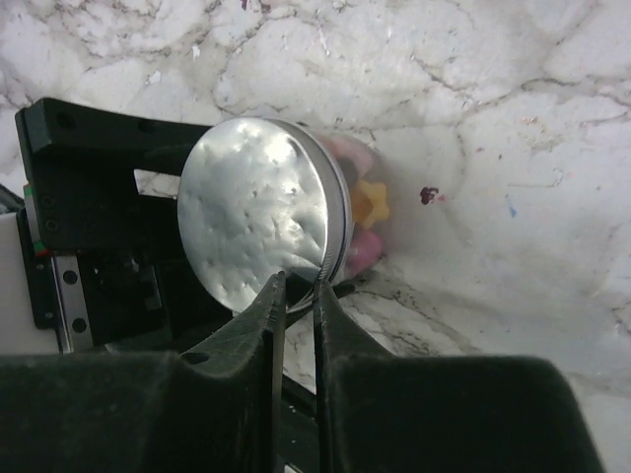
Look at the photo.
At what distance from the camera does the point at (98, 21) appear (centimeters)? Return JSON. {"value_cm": 28.4}
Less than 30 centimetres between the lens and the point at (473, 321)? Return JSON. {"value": true}
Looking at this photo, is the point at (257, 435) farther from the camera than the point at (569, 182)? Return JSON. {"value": false}
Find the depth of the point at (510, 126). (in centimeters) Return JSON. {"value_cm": 16.3}
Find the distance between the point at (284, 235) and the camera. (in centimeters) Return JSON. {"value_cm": 15.0}
